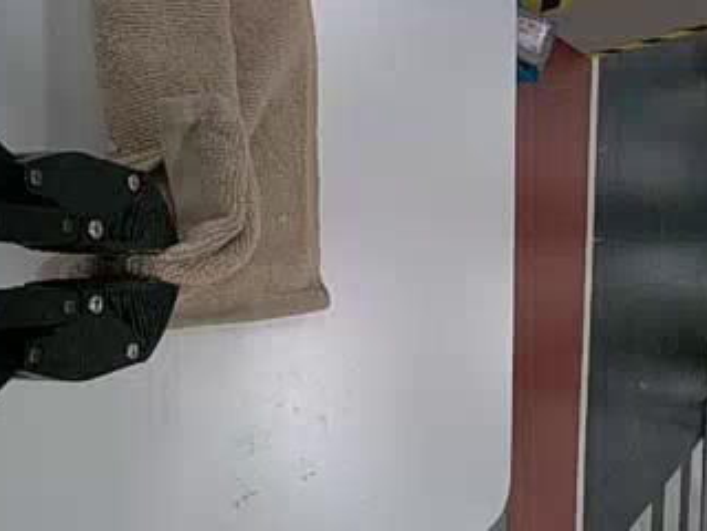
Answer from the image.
Depth estimate for the surface at [257, 344], please. Tell me briefly.
Answer:
29.5 centimeters or so.
Depth estimate for the surface at [529, 436], please. Tell me briefly.
Answer:
237.8 centimeters or so.
Depth estimate for the surface at [383, 164], please. Tell me briefly.
Answer:
36.7 centimeters or so.
